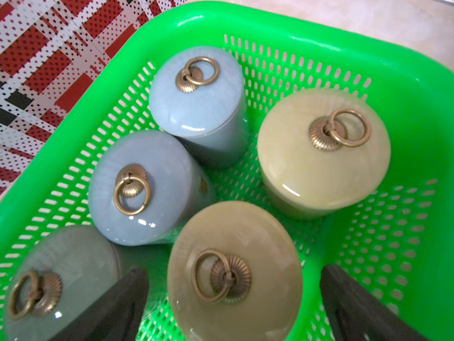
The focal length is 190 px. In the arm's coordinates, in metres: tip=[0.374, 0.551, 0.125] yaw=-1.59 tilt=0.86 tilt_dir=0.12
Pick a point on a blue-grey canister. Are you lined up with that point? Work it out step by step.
Blue-grey canister: at (152, 187)
Going straight down, the gripper lands at: (232, 281)
Error right in the image: about -0.056 m
Error up in the image: about 0.050 m
Image right, in the arm's axes = (cos(yaw), sin(yaw)) = (cos(-1.59), sin(-1.59)) = (-0.019, -1.000)
Image up, in the arm's axes = (-sin(yaw), cos(yaw)) = (1.000, -0.019)
Move = error right * image right + error up * image up = -0.056 * (-0.019, -1.000) + 0.050 * (1.000, -0.019) = (0.051, 0.055) m
Goal = tip + move = (0.374, 0.551) + (0.051, 0.055) = (0.425, 0.606) m
Length of the move = sqrt(0.051^2 + 0.055^2) = 0.075 m
Lined up (within 0.02 m)? 0.075 >= 0.02, so no
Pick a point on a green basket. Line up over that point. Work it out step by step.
Green basket: at (408, 241)
Going straight down, the gripper lands at: (232, 281)
Error right in the image: about 0.098 m
Error up in the image: about 0.019 m
Image right, in the arm's axes = (cos(yaw), sin(yaw)) = (cos(-1.59), sin(-1.59)) = (-0.019, -1.000)
Image up, in the arm's axes = (-sin(yaw), cos(yaw)) = (1.000, -0.019)
Move = error right * image right + error up * image up = 0.098 * (-0.019, -1.000) + 0.019 * (1.000, -0.019) = (0.017, -0.098) m
Goal = tip + move = (0.374, 0.551) + (0.017, -0.098) = (0.391, 0.453) m
Length of the move = sqrt(0.017^2 + (-0.098)^2) = 0.099 m
Lined up before moving (within 0.02 m)? 0.099 >= 0.02, so no
